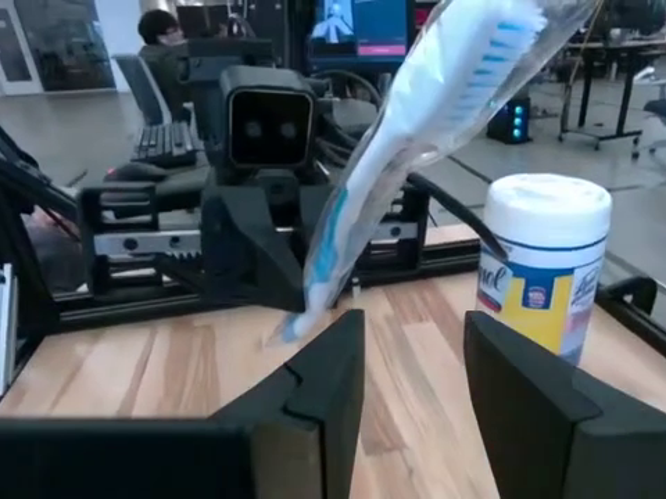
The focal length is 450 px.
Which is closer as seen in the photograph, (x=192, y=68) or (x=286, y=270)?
(x=286, y=270)

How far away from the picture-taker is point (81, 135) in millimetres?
4453

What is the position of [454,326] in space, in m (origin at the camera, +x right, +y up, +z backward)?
(0.157, -0.099, -0.568)

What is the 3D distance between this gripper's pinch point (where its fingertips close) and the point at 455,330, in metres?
0.479

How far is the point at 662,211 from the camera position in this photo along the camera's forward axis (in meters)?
2.952

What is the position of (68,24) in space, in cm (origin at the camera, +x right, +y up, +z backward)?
(-276.1, 236.9, -497.3)

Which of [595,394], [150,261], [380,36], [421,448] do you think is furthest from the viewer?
[380,36]

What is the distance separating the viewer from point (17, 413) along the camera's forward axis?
1.617ft

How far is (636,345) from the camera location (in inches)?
19.67

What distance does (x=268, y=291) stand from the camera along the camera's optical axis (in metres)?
0.196

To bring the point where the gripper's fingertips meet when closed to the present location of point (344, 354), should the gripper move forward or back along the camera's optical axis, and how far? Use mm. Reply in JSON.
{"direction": "back", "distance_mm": 28}

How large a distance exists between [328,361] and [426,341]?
19.30 inches

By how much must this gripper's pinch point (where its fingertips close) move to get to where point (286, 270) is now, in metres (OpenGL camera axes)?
(-0.038, 0.010, -0.076)

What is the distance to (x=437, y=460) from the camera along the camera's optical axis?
1.285 ft

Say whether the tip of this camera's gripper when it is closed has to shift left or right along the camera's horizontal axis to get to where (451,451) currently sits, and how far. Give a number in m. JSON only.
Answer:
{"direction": "right", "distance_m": 0.088}

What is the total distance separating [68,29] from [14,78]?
0.798 m

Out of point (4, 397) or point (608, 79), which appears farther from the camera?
point (608, 79)

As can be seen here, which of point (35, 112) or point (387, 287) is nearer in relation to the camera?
point (387, 287)

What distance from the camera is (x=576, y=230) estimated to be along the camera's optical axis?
34.9 centimetres

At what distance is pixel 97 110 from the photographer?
5.128 metres

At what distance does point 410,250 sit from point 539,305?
173mm

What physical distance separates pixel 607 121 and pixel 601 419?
18.767 ft

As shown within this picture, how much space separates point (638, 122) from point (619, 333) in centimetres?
524.2

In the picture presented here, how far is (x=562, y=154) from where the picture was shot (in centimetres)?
431.7

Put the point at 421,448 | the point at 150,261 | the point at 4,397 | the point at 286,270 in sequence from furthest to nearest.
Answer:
1. the point at 4,397
2. the point at 421,448
3. the point at 150,261
4. the point at 286,270

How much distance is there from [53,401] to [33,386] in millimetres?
46

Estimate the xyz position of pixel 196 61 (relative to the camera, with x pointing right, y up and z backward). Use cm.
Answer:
(-8.3, 11.5, -28.4)
